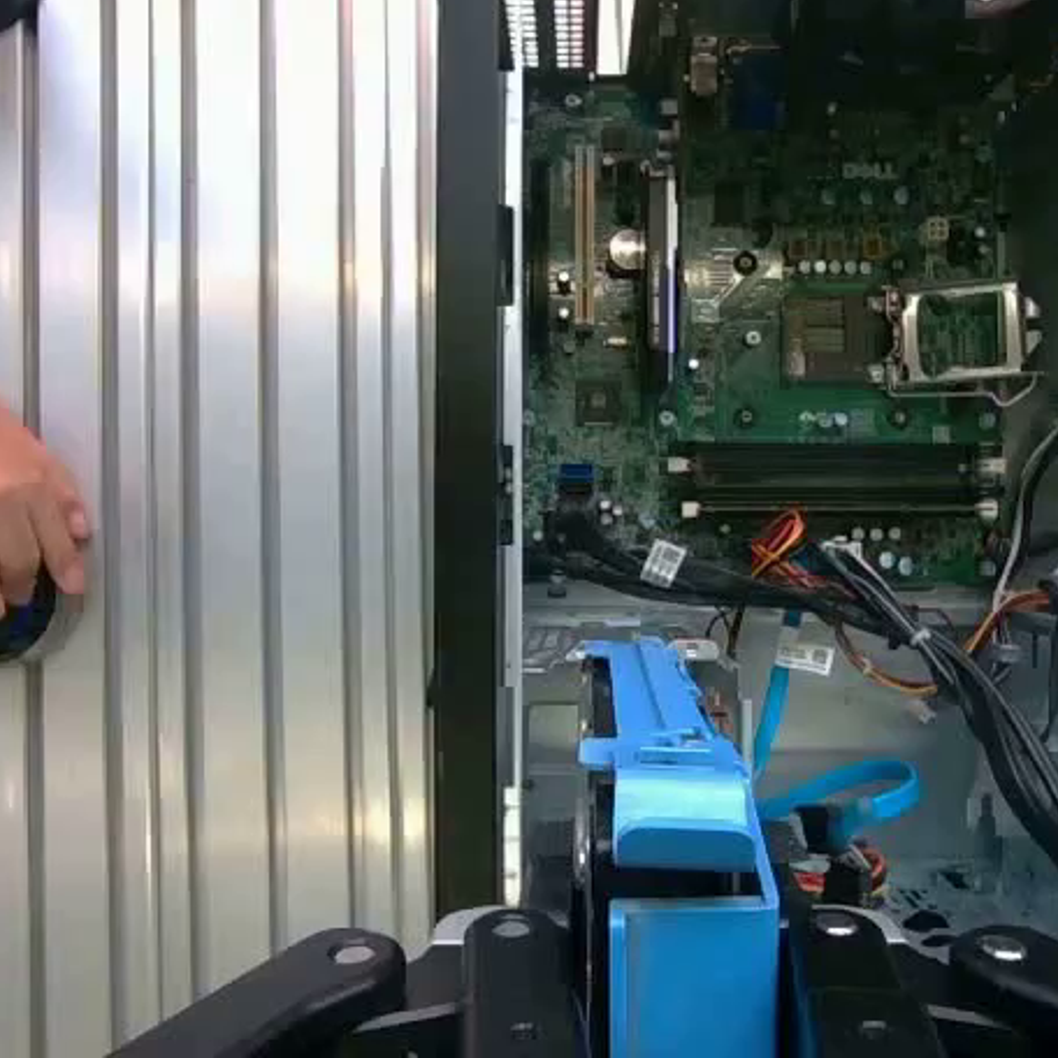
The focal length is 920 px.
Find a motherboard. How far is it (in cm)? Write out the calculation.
Pixel: (750, 316)
Endpoints: (765, 517), (769, 85)
Span in the image = sqrt((769 - 765)**2 + (517 - 85)**2) = 432 px
True span ~ 20.5 cm
Distance from the camera = focal length * true span / span in the image = 920 * 20.5 / 432 = 43.7 cm
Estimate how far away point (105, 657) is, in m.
0.459
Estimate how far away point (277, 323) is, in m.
0.462
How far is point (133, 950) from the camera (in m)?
0.456
